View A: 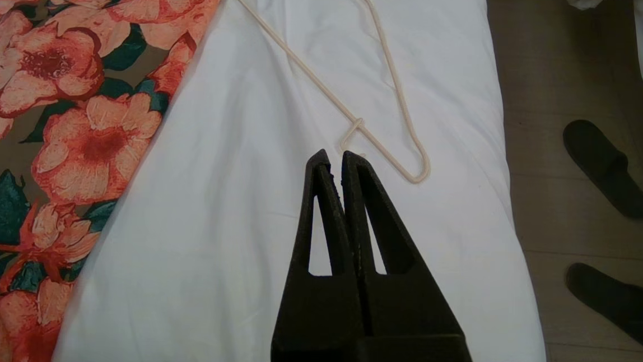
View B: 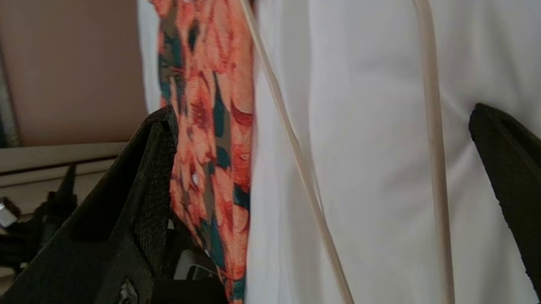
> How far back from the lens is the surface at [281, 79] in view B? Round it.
roughly 21 centimetres
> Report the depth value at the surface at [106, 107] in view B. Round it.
roughly 150 centimetres
